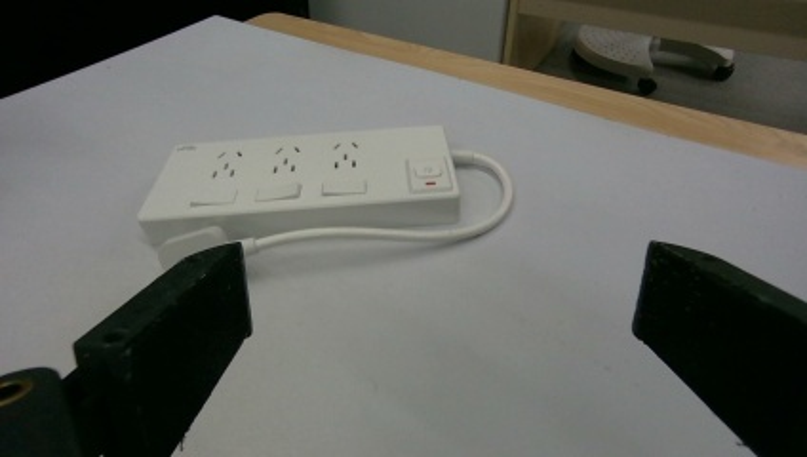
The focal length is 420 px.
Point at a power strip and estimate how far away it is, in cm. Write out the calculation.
Location: (372, 178)
Edge pixels: (149, 195), (453, 174)
Size in the image = √((453 - 149)² + (195 - 174)²) = 305 px
Actual size ≈ 20.9 cm
Distance from the camera = focal length × actual size / size in the image = 420 × 20.9 / 305 = 28.8 cm
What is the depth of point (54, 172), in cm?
34.6
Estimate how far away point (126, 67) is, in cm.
48.7
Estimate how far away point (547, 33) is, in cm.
169.7
